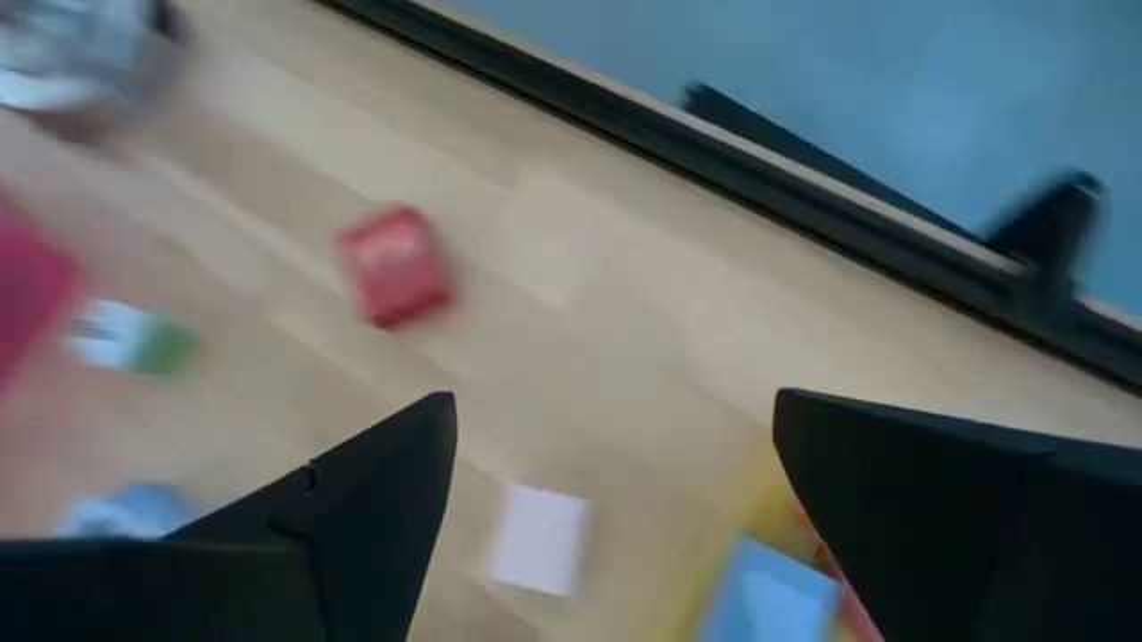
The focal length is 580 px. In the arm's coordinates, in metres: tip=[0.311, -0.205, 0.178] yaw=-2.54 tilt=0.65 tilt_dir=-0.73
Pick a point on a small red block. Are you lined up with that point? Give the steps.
Small red block: pixel (389, 250)
Where the gripper would land if lowered vertically: (657, 457)
Error right in the image ≈ -0.137 m
Error up in the image ≈ 0.108 m
Image right, in the arm's axes = (cos(yaw), sin(yaw)) = (cos(-2.54), sin(-2.54)) = (-0.824, -0.566)
Image up, in the arm's axes = (-sin(yaw), cos(yaw)) = (0.566, -0.824)
Move = error right × image right + error up × image up = -0.137 × (-0.824, -0.566) + 0.108 × (0.566, -0.824) = (0.174, -0.011) m
Target = tip + move = (0.311, -0.205) + (0.174, -0.011) = (0.485, -0.216) m
Length of the move = √(0.174² + (-0.011)²) = 0.174 m
Lined up (within 0.02 m)? 0.174 ≥ 0.02, so no
